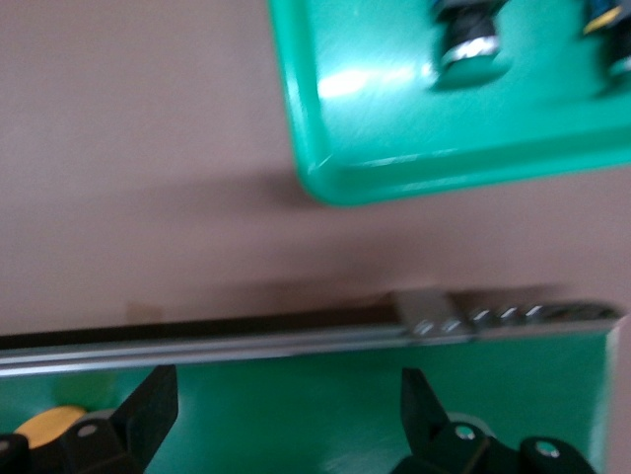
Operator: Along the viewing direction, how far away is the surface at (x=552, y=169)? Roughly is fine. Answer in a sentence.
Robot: By my estimate, the surface at (x=552, y=169) is 22 cm from the camera.
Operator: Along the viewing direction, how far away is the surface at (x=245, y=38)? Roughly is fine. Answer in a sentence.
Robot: By my estimate, the surface at (x=245, y=38) is 24 cm from the camera.
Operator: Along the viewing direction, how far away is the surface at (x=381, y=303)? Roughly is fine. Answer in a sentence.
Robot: By my estimate, the surface at (x=381, y=303) is 28 cm from the camera.
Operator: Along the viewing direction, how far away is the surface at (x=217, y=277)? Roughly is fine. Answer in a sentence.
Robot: By my estimate, the surface at (x=217, y=277) is 28 cm from the camera.
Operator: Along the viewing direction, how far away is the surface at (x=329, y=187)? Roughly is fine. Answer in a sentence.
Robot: By my estimate, the surface at (x=329, y=187) is 23 cm from the camera.
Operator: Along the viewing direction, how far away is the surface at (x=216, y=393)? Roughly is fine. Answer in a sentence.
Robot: By my estimate, the surface at (x=216, y=393) is 23 cm from the camera.
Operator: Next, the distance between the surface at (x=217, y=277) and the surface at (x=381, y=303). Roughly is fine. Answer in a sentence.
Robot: The real-world distance between the surface at (x=217, y=277) and the surface at (x=381, y=303) is approximately 12 cm.
